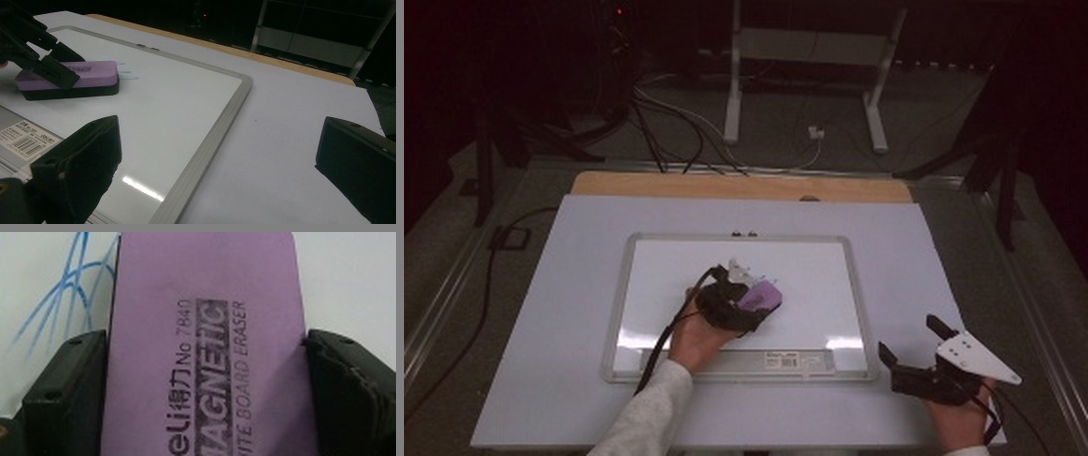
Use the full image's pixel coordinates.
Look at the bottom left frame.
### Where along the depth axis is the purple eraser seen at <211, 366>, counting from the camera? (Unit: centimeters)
around 8.7cm

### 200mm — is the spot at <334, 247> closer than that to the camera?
yes

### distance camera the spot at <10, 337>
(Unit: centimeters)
around 12.2cm

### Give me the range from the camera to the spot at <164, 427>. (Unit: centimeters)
around 8.0cm

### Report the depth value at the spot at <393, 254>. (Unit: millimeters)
around 162mm

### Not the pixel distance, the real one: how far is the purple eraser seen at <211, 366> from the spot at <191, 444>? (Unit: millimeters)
around 17mm

